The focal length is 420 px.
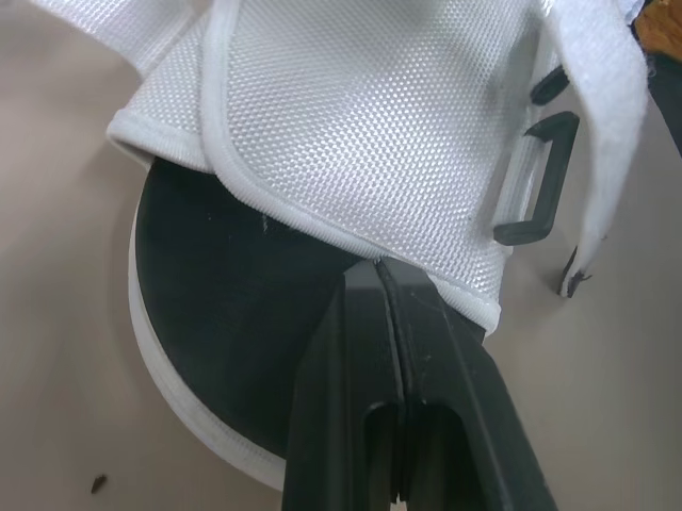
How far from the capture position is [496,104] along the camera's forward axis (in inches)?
4.72

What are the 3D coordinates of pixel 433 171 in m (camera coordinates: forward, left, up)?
(0.108, -0.023, 0.022)

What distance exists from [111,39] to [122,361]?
8.2cm

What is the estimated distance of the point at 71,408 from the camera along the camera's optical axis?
0.090m

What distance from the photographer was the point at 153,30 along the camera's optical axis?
0.112 m

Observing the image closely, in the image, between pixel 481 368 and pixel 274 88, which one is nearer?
pixel 481 368

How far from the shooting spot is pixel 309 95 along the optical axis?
10.1 cm

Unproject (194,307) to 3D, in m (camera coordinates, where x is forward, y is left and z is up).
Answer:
(0.095, 0.034, -0.012)

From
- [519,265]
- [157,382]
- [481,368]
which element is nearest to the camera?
[481,368]

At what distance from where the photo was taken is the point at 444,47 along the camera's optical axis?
0.113 meters

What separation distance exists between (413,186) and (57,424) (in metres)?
0.096

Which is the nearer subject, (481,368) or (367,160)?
(481,368)

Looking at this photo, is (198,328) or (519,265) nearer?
(198,328)

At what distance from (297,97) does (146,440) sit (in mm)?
84

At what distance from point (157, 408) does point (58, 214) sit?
0.202 feet

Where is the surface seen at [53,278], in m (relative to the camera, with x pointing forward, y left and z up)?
(0.104, 0.072, -0.006)

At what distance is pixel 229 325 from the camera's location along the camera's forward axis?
0.094m

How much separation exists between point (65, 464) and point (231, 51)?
9.7 cm

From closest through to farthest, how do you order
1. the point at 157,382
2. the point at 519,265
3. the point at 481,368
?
the point at 481,368
the point at 157,382
the point at 519,265

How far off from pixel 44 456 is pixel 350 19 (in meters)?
0.123

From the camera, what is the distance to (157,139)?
9.7 centimetres

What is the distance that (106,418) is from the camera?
90 mm

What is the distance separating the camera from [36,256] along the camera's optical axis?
0.349 feet
